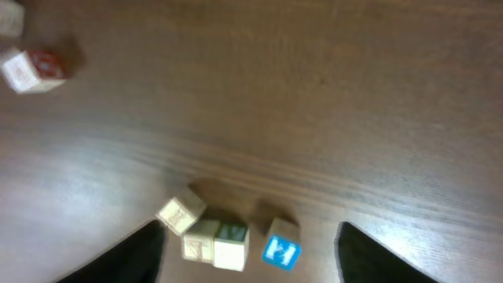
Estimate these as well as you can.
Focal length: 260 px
To point right at the blue-topped block, I need to shift 1 inch to the right and 5 inches down.
Measured from the camera, the blue-topped block is 9 inches away.
